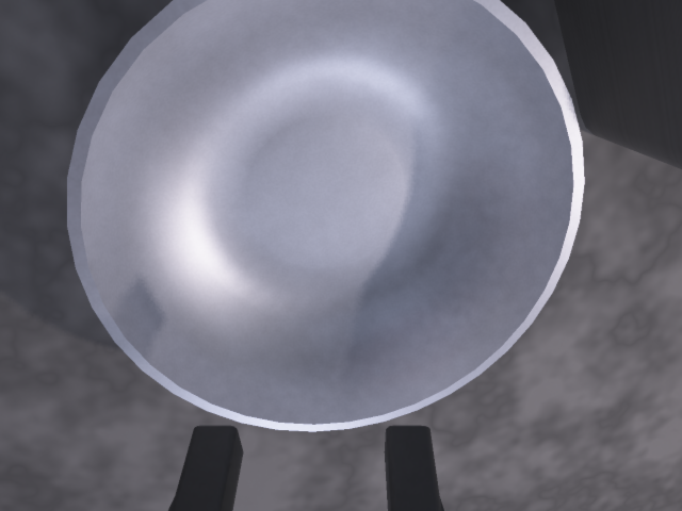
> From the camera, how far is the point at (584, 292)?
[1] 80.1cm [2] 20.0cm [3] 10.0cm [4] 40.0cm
2
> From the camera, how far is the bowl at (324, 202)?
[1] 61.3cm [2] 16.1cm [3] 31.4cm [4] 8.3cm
2
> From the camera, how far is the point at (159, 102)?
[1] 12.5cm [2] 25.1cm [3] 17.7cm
1
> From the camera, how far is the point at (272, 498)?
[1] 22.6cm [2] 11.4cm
1
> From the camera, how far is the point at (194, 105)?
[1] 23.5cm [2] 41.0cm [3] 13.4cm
3
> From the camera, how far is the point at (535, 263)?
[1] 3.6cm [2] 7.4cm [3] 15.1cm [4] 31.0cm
3
